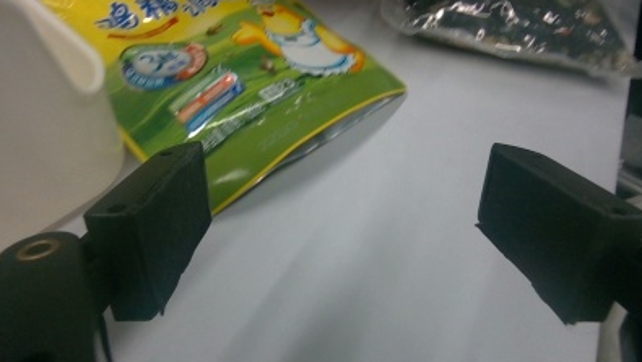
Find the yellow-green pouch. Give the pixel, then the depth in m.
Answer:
(255, 73), 0.164 m

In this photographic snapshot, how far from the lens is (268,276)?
5.24 inches

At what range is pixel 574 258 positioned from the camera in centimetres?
7.2

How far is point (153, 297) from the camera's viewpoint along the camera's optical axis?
71 millimetres

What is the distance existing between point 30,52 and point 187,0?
13.8cm

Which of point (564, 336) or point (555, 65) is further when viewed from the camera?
point (555, 65)

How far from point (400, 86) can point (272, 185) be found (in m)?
0.100

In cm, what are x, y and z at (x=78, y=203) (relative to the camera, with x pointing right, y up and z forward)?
(-9.0, -0.8, 12.9)

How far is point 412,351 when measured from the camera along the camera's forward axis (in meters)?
0.125

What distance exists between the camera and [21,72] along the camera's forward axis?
0.286 ft

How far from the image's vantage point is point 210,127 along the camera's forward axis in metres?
0.145

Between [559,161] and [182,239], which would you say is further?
[559,161]

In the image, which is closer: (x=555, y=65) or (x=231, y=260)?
(x=231, y=260)

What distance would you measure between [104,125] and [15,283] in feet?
0.264

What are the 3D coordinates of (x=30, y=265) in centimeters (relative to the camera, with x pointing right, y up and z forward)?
(-4.9, -1.4, 5.9)

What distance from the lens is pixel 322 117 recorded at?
159mm

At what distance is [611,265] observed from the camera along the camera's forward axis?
6.8cm
